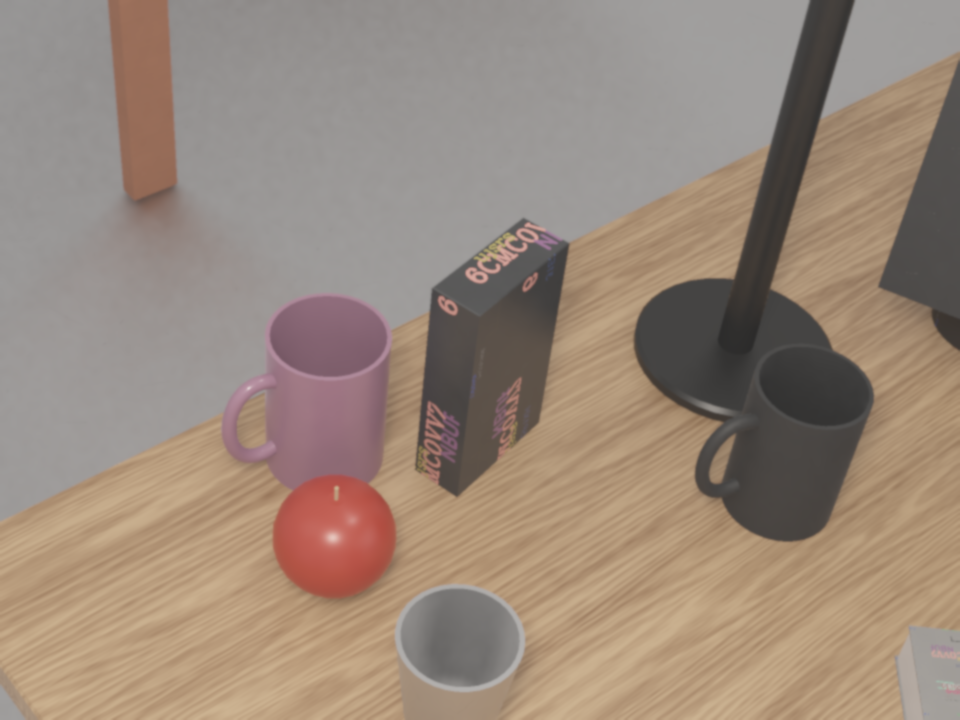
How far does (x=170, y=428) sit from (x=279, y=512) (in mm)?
1268

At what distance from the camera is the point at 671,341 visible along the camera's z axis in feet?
3.894

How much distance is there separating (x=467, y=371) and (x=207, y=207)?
164.9cm

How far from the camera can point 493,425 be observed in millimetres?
1063

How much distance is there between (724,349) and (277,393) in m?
0.358

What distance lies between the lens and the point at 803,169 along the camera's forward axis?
1.067m

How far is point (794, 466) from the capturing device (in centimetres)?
102.3

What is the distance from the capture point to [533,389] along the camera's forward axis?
1.090 metres

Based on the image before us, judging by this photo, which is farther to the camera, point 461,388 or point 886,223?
point 886,223

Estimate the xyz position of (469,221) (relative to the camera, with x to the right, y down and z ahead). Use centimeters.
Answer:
(-1.7, -22.8, 259.9)

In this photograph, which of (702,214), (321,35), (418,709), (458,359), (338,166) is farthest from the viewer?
(321,35)

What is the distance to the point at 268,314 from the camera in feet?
7.864

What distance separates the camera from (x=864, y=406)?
103.3 cm

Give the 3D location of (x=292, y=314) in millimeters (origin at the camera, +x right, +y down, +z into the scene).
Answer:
(-124, -30, 1041)

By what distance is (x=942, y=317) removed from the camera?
48.27 inches

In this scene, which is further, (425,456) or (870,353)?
(870,353)

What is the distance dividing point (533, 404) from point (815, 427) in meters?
0.205
